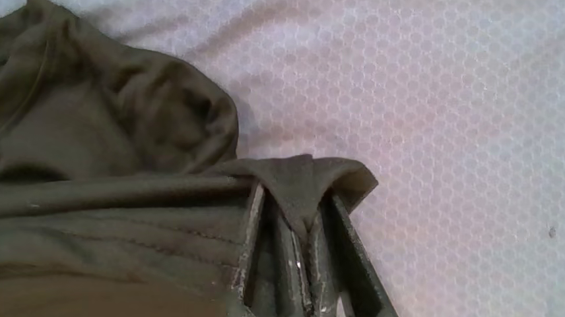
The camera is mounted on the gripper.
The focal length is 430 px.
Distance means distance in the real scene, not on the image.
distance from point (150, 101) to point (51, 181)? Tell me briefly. 7.2 centimetres
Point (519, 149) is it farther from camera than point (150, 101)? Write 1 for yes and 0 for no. 1
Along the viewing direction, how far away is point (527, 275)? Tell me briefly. Roughly 25.8 centimetres from the viewpoint.
